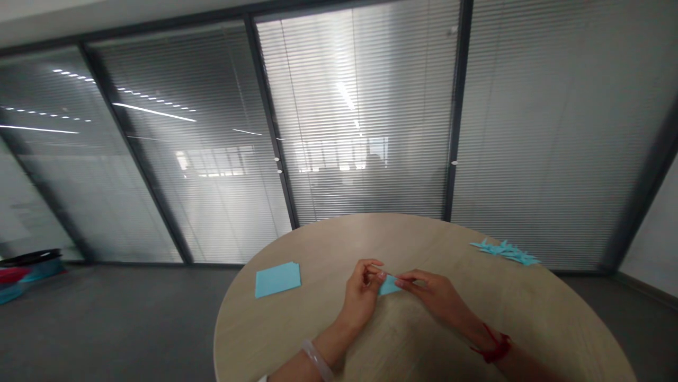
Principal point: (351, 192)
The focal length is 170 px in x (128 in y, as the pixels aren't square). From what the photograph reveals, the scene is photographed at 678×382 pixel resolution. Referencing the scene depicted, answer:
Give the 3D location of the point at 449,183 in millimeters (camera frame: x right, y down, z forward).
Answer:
(628, -73, 1081)

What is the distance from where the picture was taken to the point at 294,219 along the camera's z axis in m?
1.31

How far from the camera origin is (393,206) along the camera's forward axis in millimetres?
1979

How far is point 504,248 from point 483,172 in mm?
732

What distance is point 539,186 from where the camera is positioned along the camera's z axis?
1072 mm

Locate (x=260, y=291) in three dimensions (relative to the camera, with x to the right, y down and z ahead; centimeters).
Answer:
(-22.3, 32.4, 41.5)

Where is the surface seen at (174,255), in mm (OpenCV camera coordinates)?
(-1753, 840, 1673)

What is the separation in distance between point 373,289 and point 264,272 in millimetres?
363

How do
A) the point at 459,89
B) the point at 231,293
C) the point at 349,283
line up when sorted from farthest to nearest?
the point at 459,89 > the point at 231,293 > the point at 349,283

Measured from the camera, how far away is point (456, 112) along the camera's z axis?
96.1 cm

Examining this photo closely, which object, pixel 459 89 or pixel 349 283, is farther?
pixel 459 89

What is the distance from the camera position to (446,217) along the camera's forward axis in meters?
1.18

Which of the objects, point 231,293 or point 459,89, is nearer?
point 231,293

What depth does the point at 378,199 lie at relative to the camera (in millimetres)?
2034

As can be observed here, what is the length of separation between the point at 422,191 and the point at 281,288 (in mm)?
1824

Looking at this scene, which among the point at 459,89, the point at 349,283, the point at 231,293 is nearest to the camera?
the point at 349,283

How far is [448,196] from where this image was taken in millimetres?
1122

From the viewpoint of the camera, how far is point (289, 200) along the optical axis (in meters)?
1.25

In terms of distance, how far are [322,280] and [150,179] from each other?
1822mm

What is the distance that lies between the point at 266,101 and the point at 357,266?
125.6 cm

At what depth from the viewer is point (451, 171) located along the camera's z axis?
3.490ft

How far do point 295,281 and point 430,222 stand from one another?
62.3cm
